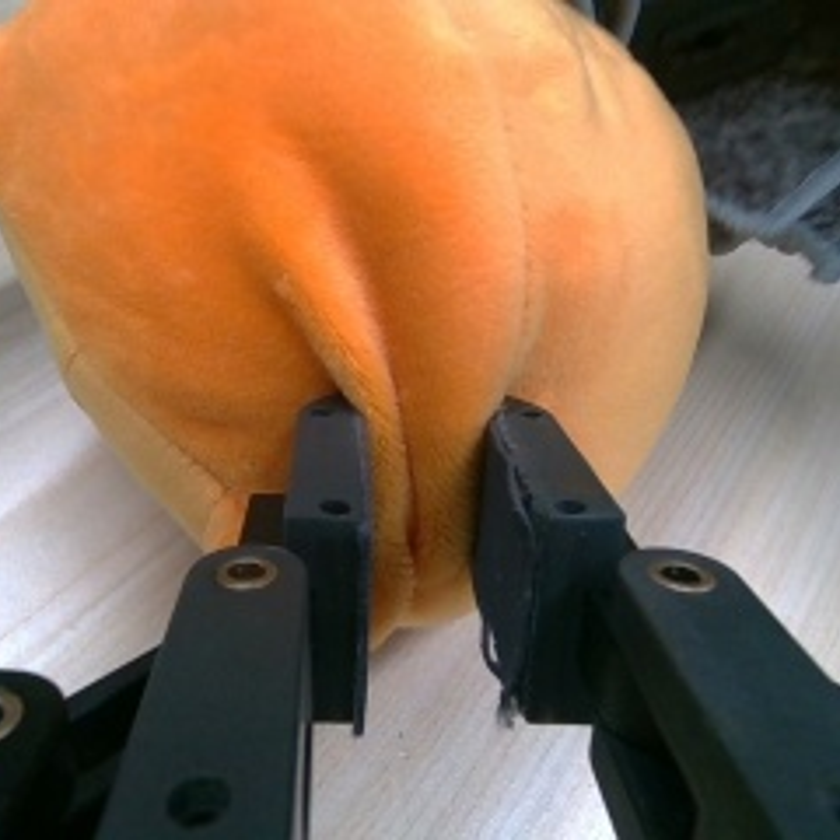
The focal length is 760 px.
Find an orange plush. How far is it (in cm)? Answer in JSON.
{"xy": [330, 197], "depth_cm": 9.1}
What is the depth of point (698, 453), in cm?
20.5
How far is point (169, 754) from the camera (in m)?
0.050
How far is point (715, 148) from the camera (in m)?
0.166
